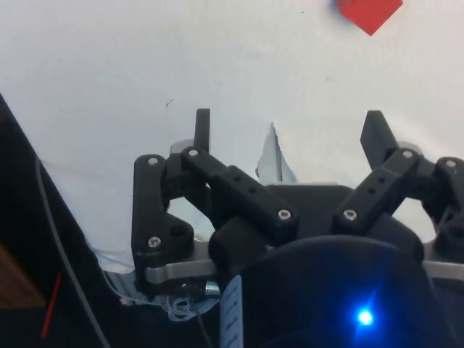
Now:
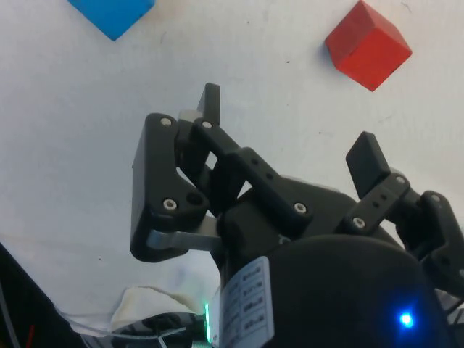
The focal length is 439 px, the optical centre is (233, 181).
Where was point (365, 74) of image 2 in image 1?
[366, 18]
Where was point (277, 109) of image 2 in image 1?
[291, 55]
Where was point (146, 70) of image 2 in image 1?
[185, 14]
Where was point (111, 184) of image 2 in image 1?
[147, 121]
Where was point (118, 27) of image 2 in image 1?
out of view
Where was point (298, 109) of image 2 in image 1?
[309, 55]
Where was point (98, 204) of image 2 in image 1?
[134, 139]
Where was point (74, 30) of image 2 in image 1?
out of view
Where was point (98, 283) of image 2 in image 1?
[127, 219]
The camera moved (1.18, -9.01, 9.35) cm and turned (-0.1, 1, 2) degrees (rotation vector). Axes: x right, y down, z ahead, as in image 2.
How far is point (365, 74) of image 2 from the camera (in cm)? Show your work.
In image 1: (366, 18)
Lens distortion: small
Corrected for the turn = (366, 18) rotated by (0.1, -1, -2) degrees = (352, 14)
Shift in y = 14 − 74 = -60 px
Pixels from centre = 14 − 181 = -167 px
Depth = (focal length × move down − pixels from centre × move ahead) / shift = (439 × (-9.01) − (-167) × 9.35) / (-60) = (-3955.39 − (-1561.45)) / (-60) = -2393.94 / (-60) = 39.9 cm
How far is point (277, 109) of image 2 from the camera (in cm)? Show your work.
In image 1: (291, 55)
Lens distortion: small
Corrected for the turn = (291, 55) rotated by (0.1, -1, -2) degrees = (279, 53)
Shift in y = 53 − 109 = -56 px
Pixels from centre = 53 − 181 = -128 px
Depth = (focal length × move down − pixels from centre × move ahead) / shift = (439 × (-9.01) − (-128) × 9.35) / (-56) = (-3955.39 − (-1196.8)) / (-56) = -2758.59 / (-56) = 49.3 cm
